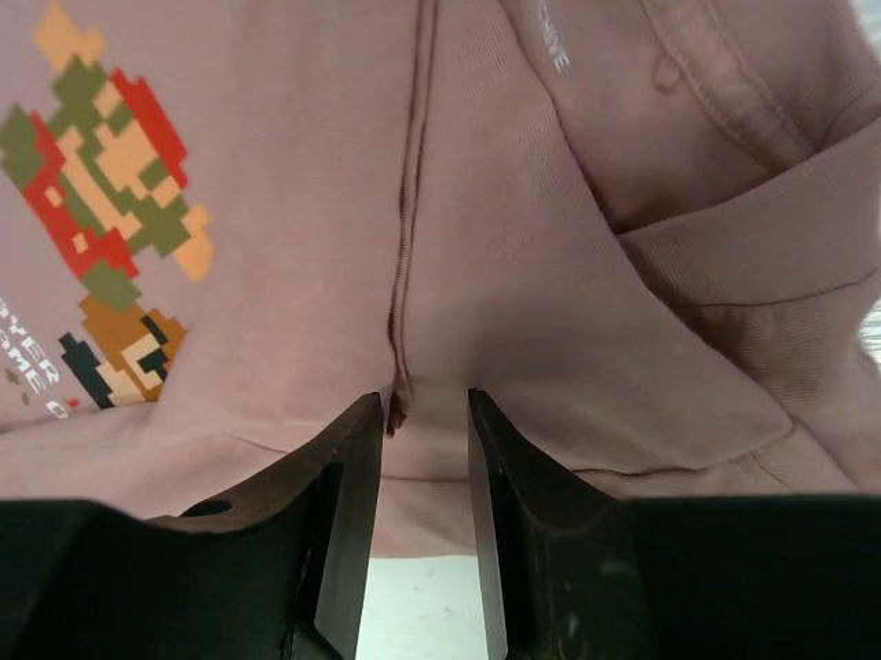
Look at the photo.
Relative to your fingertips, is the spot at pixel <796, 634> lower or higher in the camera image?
lower
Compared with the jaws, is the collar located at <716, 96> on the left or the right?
right
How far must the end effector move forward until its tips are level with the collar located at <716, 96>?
2.4 centimetres
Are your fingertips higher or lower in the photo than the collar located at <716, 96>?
lower
